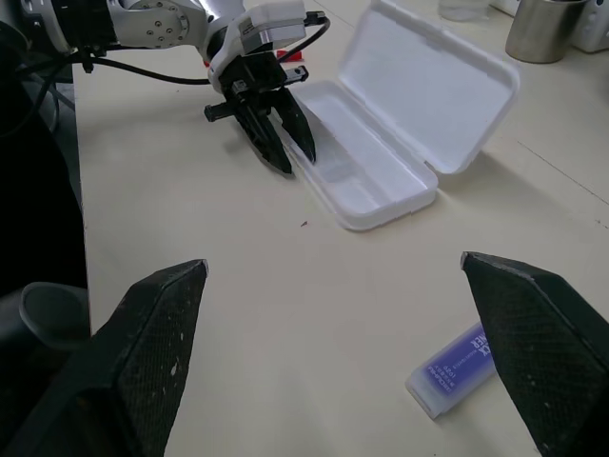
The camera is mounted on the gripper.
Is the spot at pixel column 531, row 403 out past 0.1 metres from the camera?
no
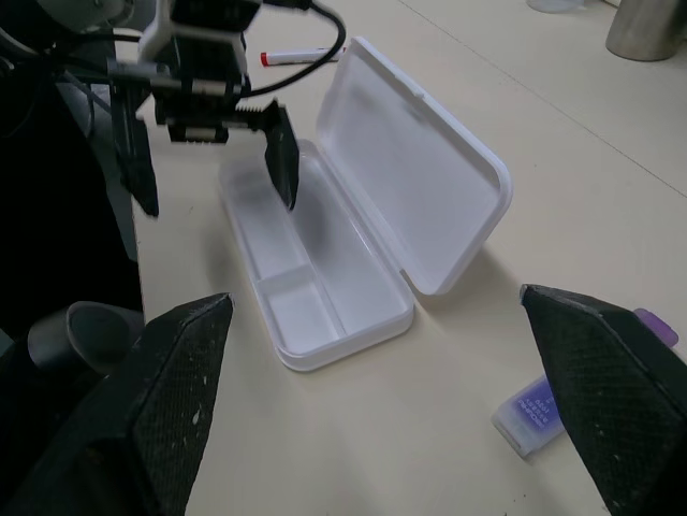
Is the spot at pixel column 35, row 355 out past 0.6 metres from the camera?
no
